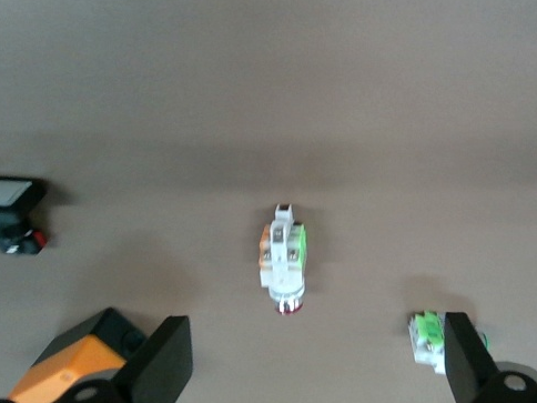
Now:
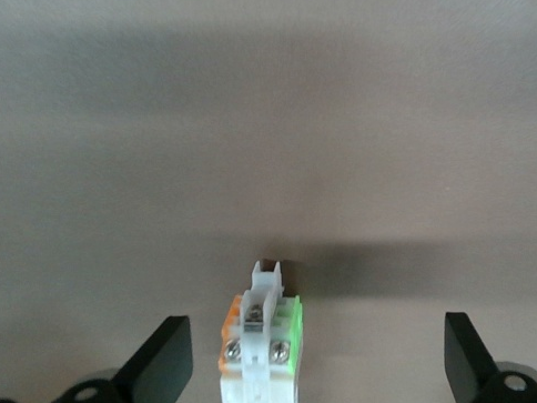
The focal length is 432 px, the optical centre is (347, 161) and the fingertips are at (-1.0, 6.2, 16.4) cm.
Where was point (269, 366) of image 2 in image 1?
[287, 263]
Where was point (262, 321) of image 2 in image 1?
[282, 237]
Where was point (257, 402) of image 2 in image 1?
[281, 283]
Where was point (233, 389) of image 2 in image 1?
[267, 276]
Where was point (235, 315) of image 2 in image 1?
[267, 235]
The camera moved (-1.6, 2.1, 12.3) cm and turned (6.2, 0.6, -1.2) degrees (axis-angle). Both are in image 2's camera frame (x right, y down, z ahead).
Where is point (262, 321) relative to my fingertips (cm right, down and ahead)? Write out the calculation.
Same point in image 1: (282, 237)
Lens distortion: small
Without the rotation = (282, 237) rotated by (-6.2, -0.6, 1.2) degrees = (274, 285)
Disparity in y = 285 - 321 = -36 px
Pixels from centre = 285 - 161 = 124 px
Depth = (focal length * move down - pixels from centre * move ahead) / disparity = (432 * 2.1 - 124 * 12.3) / (-36) = (907.2 - 1525.2) / (-36) = -618 / (-36) = 17.2 cm
Right of the camera = (x - centre x) * depth / focal length = (262 - 347) * 17.2 / 432 = -3.4 cm
Down from the camera = (y - centre y) * depth / focal length = (321 - 161) * 17.2 / 432 = 6.4 cm
Offset = (right, down, depth) - fingertips = (-3.4, 6.4, 17.2) - (-1.0, 6.2, 16.4) = (-2.4, 0.2, 0.8) cm
If I closed now, would that point be between the fingertips? maybe
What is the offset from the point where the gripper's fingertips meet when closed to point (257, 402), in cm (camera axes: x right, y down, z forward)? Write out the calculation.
Same point in image 1: (281, 283)
Lens distortion: small
Without the rotation = (281, 283) rotated by (-6.2, -0.6, 1.2) degrees = (271, 334)
Disparity in y = 334 - 402 = -68 px
Pixels from centre = 334 - 161 = 173 px
Depth = (focal length * move down - pixels from centre * move ahead) / disparity = (432 * 2.1 - 173 * 12.3) / (-68) = (907.2 - 2127.9) / (-68) = -1220.7 / (-68) = 18.0 cm
Right of the camera = (x - centre x) * depth / focal length = (257 - 347) * 18.0 / 432 = -3.8 cm
Down from the camera = (y - centre y) * depth / focal length = (402 - 161) * 18.0 / 432 = 10.0 cm
Offset = (right, down, depth) - fingertips = (-3.8, 10.0, 18.0) - (-1.0, 6.2, 16.4) = (-2.8, 3.8, 1.6) cm
If I closed now, would that point be between the fingertips? no
